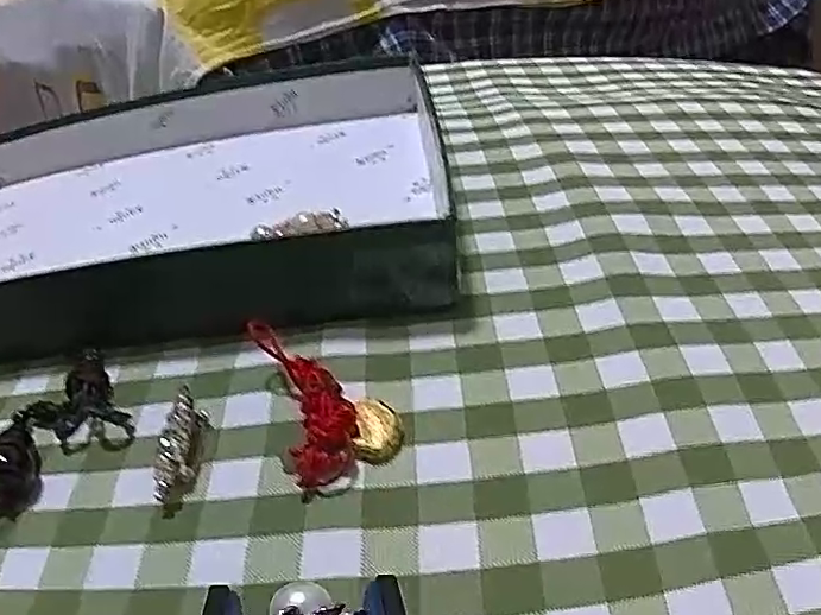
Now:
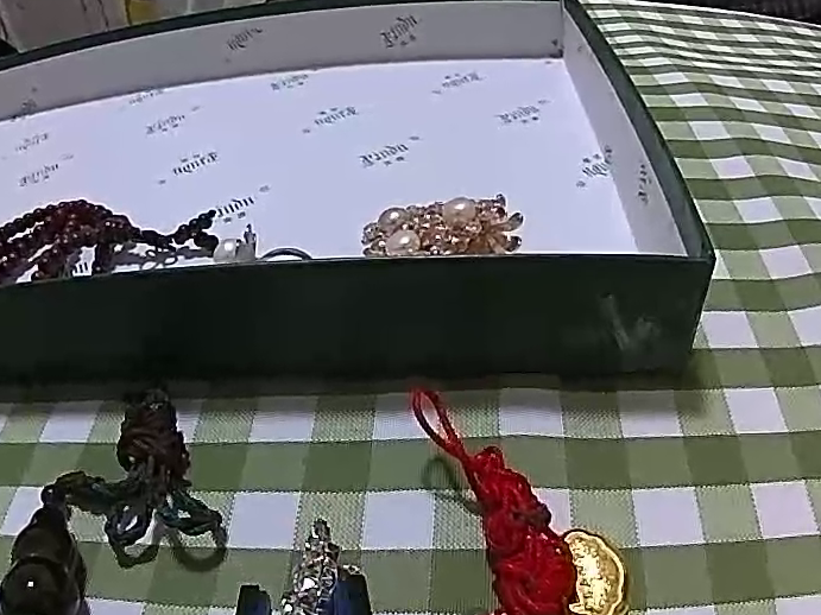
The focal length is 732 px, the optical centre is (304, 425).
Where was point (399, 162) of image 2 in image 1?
[274, 199]
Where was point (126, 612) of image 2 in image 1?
[66, 480]
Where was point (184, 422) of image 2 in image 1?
[110, 370]
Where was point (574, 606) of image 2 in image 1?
[357, 440]
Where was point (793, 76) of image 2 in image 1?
[621, 102]
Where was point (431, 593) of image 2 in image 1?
[266, 446]
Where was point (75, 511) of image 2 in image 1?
[35, 428]
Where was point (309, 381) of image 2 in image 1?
[196, 339]
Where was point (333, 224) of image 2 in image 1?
hidden
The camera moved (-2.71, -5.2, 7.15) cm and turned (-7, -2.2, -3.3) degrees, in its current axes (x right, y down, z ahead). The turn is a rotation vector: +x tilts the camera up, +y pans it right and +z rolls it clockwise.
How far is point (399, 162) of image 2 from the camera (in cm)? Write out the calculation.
In image 1: (274, 199)
Lens distortion: too large to triangulate
Depth ≈ 24.0 cm
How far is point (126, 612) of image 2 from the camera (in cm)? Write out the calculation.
In image 1: (66, 480)
Lens distortion: too large to triangulate
Depth ≈ 14.4 cm
